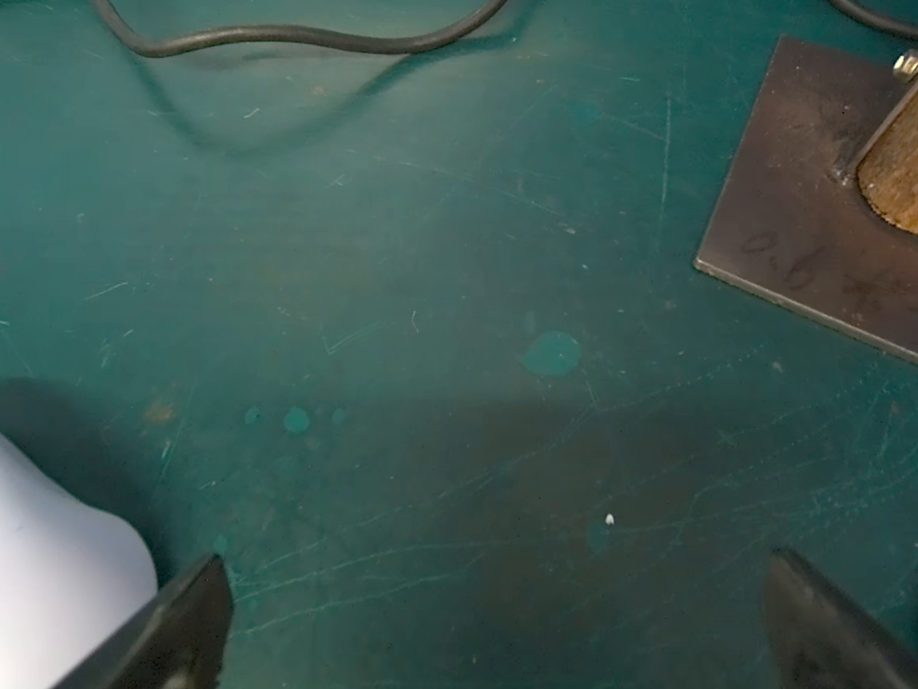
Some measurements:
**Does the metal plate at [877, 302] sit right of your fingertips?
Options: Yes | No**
Yes

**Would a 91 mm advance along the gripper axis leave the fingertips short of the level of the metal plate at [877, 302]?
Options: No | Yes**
Yes

